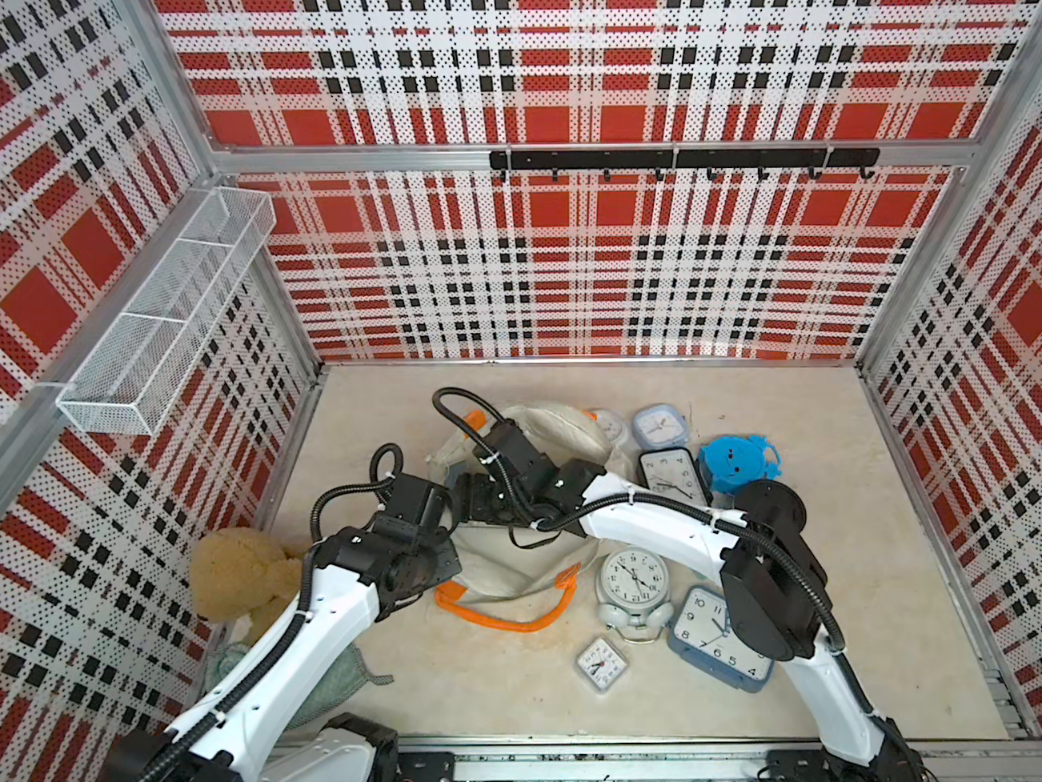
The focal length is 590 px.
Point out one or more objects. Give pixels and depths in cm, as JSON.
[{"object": "white wire mesh shelf", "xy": [133, 382], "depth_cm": 69.4}]
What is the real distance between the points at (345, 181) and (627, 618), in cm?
81.8
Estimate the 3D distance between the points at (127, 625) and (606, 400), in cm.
80.7
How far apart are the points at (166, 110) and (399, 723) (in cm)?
92.1
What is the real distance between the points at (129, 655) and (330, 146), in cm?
76.7
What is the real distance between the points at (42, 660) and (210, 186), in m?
0.66
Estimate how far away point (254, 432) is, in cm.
106.5
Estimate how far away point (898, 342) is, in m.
1.17
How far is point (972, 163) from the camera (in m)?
0.91
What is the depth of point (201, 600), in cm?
73.1
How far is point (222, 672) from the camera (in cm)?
81.8
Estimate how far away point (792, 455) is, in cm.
107.3
